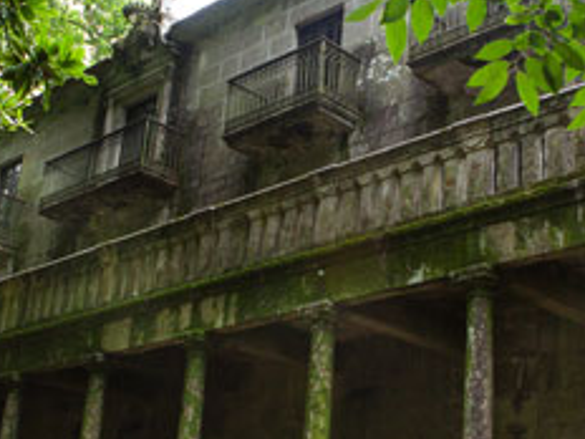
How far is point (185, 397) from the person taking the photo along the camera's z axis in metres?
13.8

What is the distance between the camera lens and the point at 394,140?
1636 cm

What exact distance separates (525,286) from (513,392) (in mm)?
2326

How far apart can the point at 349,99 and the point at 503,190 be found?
6.49 m

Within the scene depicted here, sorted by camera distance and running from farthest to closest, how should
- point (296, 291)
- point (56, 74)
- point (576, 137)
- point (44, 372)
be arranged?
point (44, 372)
point (296, 291)
point (576, 137)
point (56, 74)

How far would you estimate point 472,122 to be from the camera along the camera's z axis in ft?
37.8

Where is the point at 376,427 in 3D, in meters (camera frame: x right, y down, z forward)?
(1.16, 2.83, 14.48)

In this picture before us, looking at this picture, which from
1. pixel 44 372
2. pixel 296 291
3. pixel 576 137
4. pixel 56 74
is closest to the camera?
pixel 56 74

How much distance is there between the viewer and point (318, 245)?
41.4 feet

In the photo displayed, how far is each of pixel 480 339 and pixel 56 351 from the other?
7517mm

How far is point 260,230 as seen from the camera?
13.5m

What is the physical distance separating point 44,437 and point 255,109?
7165 millimetres

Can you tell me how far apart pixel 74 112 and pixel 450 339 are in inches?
519

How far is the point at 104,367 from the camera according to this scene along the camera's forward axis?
15313 millimetres

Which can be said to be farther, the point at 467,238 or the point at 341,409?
the point at 341,409

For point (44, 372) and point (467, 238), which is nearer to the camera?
point (467, 238)

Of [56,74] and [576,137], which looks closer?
[56,74]

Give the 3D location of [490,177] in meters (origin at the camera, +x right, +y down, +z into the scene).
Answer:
(2.13, -0.45, 11.34)

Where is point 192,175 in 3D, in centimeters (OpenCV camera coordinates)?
(-185, -83, 2011)

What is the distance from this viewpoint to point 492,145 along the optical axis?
11421 millimetres

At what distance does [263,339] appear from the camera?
1419 centimetres

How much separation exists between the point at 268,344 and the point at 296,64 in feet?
18.8

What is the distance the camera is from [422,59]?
15.3 meters
